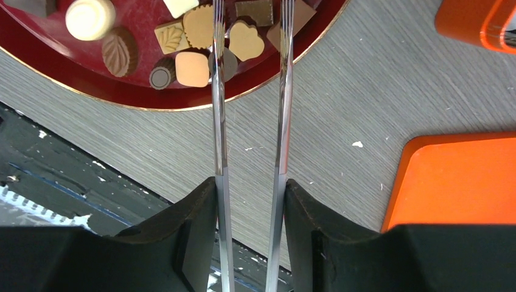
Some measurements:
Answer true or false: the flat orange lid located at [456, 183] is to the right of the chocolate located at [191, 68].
true
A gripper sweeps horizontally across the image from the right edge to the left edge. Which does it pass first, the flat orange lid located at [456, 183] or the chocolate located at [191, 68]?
the flat orange lid
